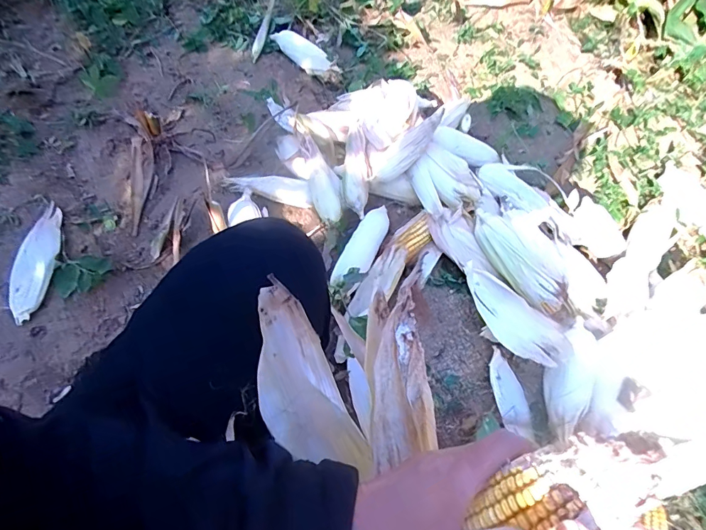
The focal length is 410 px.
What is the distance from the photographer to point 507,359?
72.9 cm

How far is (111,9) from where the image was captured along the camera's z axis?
1.070 metres

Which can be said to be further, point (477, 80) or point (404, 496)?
point (477, 80)

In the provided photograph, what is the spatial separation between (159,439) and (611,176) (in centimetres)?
101.6

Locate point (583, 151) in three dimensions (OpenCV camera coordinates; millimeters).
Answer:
(578, -284, 1038)

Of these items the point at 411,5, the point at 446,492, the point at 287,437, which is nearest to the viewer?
the point at 446,492

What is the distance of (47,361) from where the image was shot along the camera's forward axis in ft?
2.199

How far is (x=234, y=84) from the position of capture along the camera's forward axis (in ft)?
3.310

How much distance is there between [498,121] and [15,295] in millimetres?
1106

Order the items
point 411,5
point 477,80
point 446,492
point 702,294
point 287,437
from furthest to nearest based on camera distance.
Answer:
point 411,5 → point 477,80 → point 702,294 → point 287,437 → point 446,492

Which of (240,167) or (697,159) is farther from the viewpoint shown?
(697,159)

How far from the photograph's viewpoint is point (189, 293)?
331mm

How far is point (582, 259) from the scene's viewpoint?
0.792 metres

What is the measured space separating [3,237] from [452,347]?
83.0cm

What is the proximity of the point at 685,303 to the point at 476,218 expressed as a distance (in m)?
0.407

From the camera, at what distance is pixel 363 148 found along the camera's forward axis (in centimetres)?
80.8

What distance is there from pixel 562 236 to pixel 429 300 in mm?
278

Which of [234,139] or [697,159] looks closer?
[234,139]

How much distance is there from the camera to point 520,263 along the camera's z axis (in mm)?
723

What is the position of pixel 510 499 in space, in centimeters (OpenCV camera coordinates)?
(8.5, 12.6, 22.3)

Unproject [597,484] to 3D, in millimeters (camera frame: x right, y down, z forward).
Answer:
(117, 105, 197)

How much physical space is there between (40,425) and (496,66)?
1.276 m

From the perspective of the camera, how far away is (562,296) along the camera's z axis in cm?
70.7
